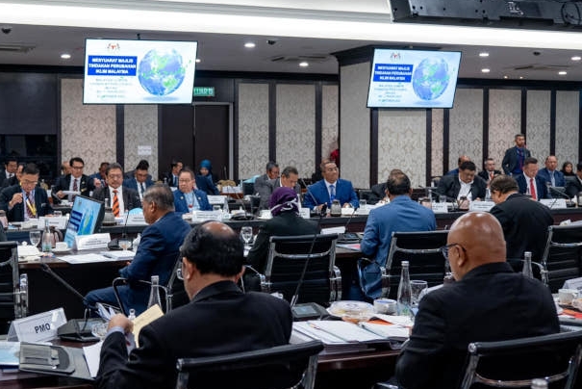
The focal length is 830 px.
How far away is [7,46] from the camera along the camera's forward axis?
36.6 ft

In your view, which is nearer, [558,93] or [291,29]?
[291,29]

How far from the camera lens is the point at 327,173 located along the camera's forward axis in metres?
9.24

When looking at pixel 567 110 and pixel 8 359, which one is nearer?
pixel 8 359

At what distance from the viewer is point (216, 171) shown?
15450mm

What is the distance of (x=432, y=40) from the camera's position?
11121 mm

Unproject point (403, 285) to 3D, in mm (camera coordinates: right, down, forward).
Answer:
(454, 369, 3416)

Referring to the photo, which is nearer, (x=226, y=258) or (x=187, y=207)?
(x=226, y=258)

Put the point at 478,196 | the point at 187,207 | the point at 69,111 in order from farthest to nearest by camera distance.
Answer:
the point at 69,111 → the point at 478,196 → the point at 187,207

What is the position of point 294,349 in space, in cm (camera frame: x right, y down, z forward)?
(1, 39, 212)

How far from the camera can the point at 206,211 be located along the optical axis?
27.1ft

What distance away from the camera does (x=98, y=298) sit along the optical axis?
4.78 m

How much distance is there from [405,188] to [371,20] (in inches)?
211

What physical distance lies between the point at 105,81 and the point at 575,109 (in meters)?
11.9

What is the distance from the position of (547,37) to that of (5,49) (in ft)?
24.9

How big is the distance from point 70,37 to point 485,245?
339 inches

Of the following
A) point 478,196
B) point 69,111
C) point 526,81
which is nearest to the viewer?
point 478,196

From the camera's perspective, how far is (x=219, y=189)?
520 inches

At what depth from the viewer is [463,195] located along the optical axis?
9783 millimetres

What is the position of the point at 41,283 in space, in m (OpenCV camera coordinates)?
(-1.72, 0.61, 5.64)

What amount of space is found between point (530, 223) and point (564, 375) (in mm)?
3251

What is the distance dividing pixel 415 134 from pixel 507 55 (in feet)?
7.46

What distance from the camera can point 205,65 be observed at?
1406 cm
